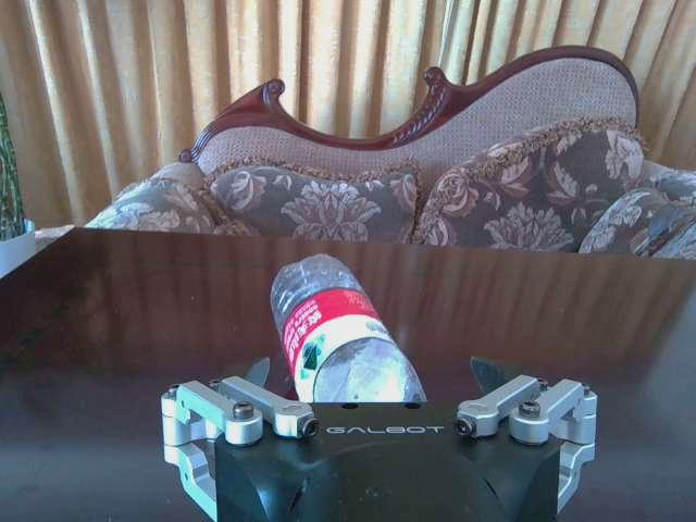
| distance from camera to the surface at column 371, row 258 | 1.5 ft |
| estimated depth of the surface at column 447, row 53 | 6.3 ft |
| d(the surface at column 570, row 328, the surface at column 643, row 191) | 3.9 ft |
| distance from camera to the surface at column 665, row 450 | 0.8 ft |
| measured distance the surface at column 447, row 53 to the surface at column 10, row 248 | 6.3 ft |
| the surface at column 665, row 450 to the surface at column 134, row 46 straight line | 7.4 ft |
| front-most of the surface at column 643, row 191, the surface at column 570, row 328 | the surface at column 570, row 328 |
